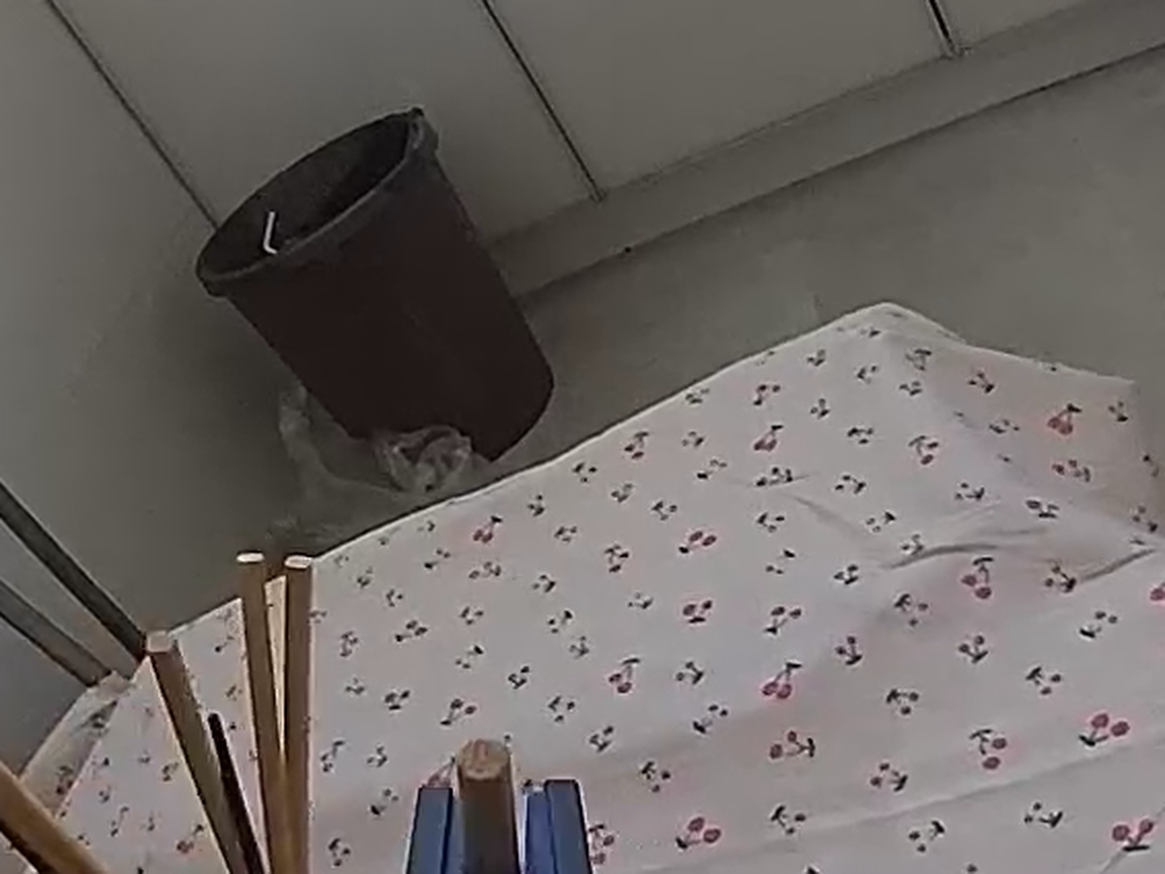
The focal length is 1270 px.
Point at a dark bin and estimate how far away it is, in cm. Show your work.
Position in the image: (367, 276)
Edges: (284, 362), (491, 260)
Apparent span = √((491 - 284)² + (362 - 260)²) = 231 px
Actual span ≈ 21.4 cm
Distance from the camera = focal length × actual span / apparent span = 1270 × 21.4 / 231 = 117.7 cm
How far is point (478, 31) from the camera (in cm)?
120.8
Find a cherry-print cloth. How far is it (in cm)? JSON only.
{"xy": [869, 657], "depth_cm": 46.4}
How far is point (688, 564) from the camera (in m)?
0.556
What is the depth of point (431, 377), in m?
1.163
